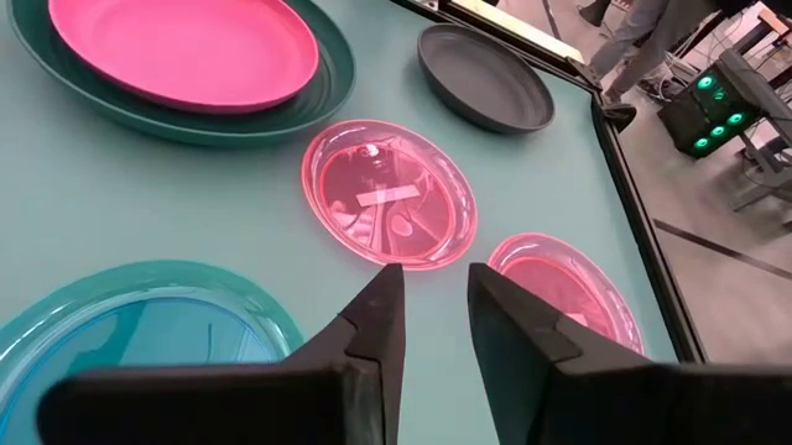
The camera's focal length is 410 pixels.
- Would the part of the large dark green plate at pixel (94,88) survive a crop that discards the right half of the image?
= yes
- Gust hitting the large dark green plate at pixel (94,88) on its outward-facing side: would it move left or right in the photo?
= right
